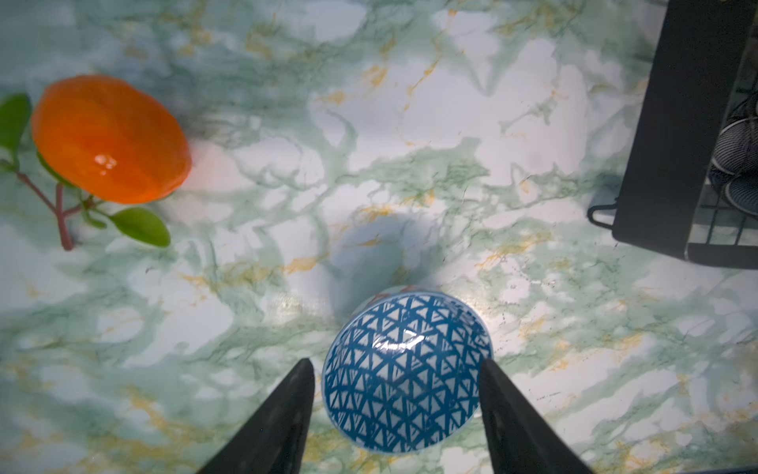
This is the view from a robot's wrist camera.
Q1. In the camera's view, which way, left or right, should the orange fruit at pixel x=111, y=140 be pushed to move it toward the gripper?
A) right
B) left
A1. A

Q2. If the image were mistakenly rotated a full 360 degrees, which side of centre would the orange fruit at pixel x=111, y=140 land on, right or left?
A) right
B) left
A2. B

